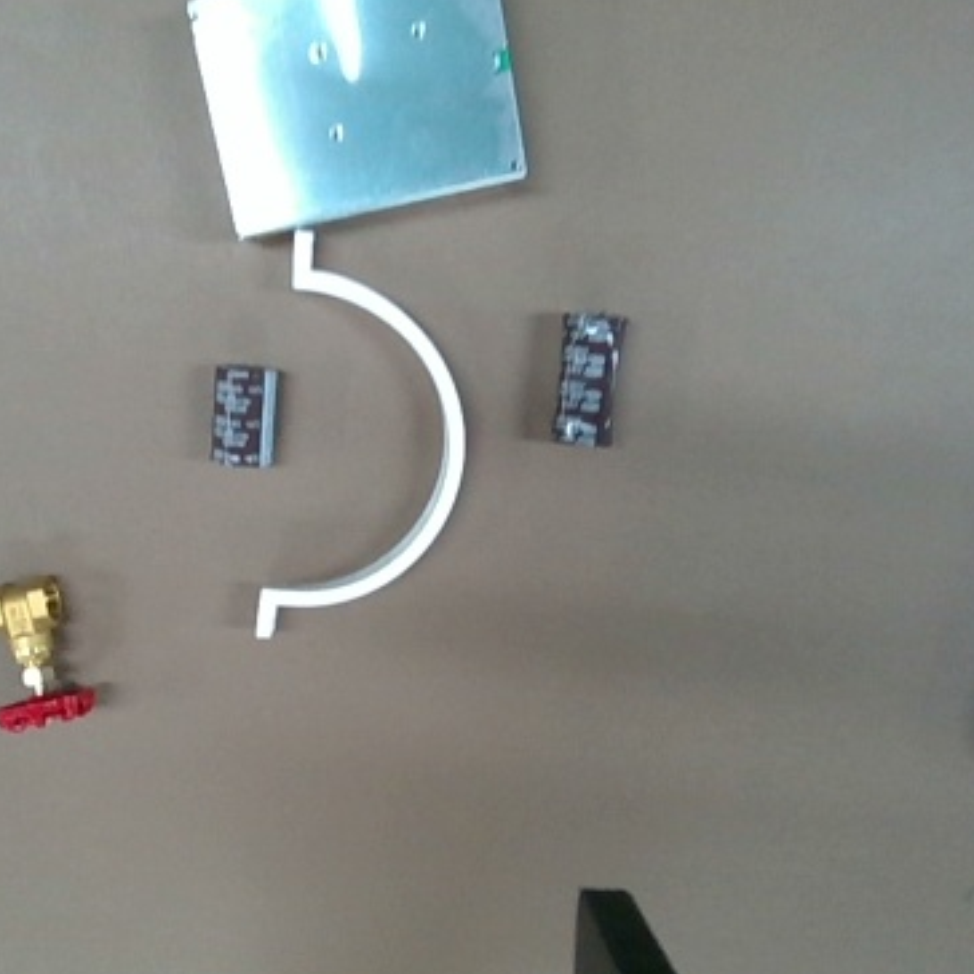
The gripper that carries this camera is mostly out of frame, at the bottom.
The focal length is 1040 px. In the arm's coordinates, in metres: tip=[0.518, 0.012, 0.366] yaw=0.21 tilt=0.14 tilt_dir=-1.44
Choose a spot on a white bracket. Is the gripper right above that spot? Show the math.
White bracket: pixel (306, 276)
Where the gripper would land: (322, 510)
Offset right in the picture ≈ -0.004 m
Offset up in the picture ≈ 0.113 m
Picture right, in the arm's axes = (cos(yaw), sin(yaw)) = (cos(0.21), sin(0.21)) = (0.978, 0.208)
Picture up, in the arm's axes = (-sin(yaw), cos(yaw)) = (-0.208, 0.978)
Move = offset right × picture right + offset up × picture up = -0.004 × (0.978, 0.208) + 0.113 × (-0.208, 0.978) = (-0.027, 0.110) m
Goal = tip + move = (0.518, 0.012) + (-0.027, 0.110) = (0.491, 0.122) m
Length of the move = √((-0.027)² + 0.110²) = 0.113 m
Lined up (within 0.02 m)? 0.113 ≥ 0.02, so no
